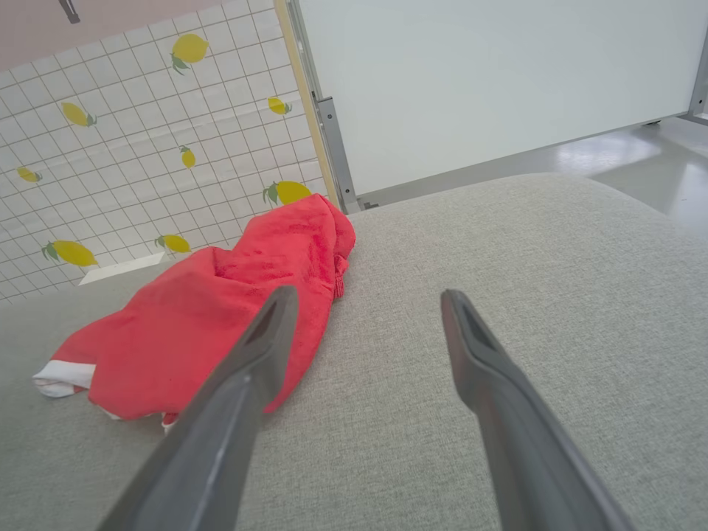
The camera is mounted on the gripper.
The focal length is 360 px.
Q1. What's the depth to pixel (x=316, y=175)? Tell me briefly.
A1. Pixel (x=316, y=175) is at a depth of 89.1 cm.

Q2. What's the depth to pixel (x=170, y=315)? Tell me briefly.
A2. Pixel (x=170, y=315) is at a depth of 25.6 cm.

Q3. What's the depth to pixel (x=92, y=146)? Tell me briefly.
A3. Pixel (x=92, y=146) is at a depth of 79.0 cm.

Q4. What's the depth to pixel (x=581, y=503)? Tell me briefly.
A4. Pixel (x=581, y=503) is at a depth of 5.2 cm.

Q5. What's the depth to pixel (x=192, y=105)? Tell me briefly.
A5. Pixel (x=192, y=105) is at a depth of 77.3 cm.

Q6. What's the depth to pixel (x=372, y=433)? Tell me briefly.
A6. Pixel (x=372, y=433) is at a depth of 20.3 cm.

